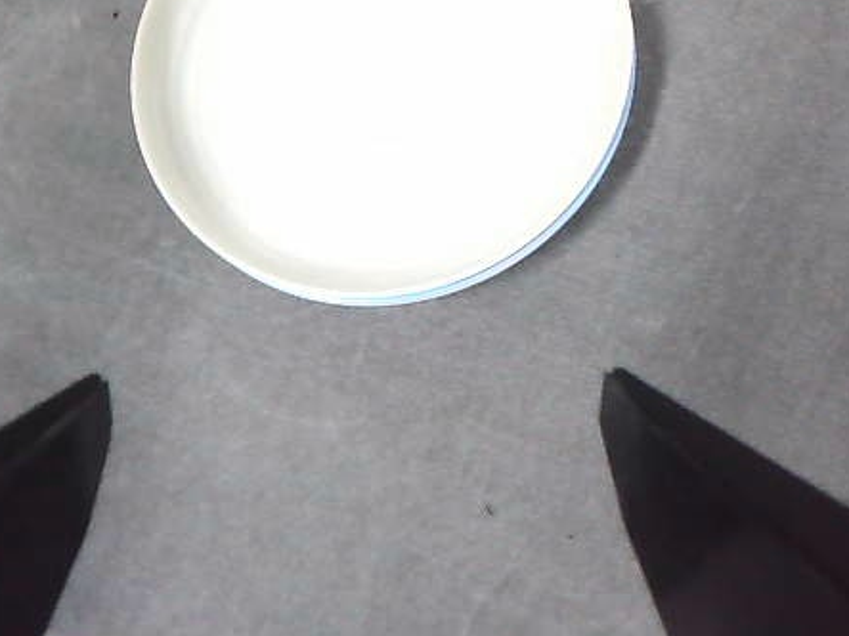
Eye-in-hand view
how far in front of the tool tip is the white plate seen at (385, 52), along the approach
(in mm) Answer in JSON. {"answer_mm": 269}
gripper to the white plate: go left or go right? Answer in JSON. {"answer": "right"}
